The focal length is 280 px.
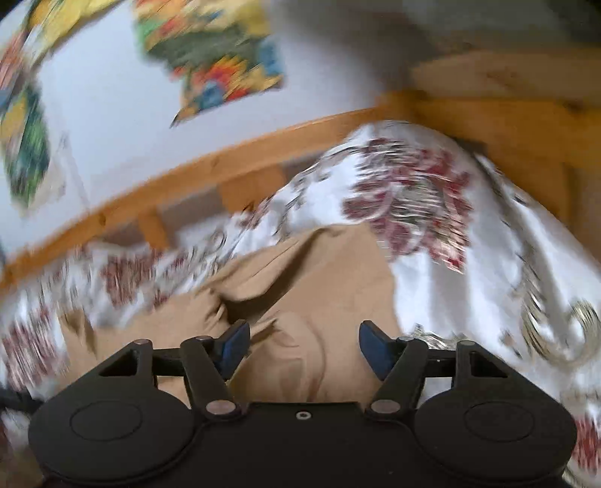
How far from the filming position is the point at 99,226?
0.50 metres

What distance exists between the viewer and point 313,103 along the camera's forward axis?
0.50 meters

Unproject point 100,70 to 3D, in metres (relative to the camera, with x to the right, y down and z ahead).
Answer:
(-0.470, -0.434, 0.399)

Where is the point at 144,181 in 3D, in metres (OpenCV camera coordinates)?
(-0.359, -0.175, 0.537)

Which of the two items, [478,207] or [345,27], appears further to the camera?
[345,27]

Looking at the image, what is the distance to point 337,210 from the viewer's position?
1.026 ft

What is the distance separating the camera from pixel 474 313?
8.00 inches

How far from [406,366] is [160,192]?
1.801ft

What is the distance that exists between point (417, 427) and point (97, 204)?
0.75 m

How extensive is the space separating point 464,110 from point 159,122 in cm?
56.5

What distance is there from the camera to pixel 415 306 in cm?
21.8

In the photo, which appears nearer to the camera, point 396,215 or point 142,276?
point 396,215

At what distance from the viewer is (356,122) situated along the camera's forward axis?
1.525 feet

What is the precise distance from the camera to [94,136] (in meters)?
0.47

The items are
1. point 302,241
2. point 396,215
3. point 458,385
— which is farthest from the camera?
point 396,215

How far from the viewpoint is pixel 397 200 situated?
0.919 ft

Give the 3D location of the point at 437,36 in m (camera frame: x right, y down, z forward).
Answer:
(0.169, -0.285, 0.243)

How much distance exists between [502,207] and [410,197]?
0.11 metres

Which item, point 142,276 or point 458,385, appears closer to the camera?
point 458,385

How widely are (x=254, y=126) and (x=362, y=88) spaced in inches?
9.29

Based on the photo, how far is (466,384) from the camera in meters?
0.06

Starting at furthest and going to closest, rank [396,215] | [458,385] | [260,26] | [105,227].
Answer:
[105,227]
[260,26]
[396,215]
[458,385]

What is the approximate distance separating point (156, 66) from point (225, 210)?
364mm
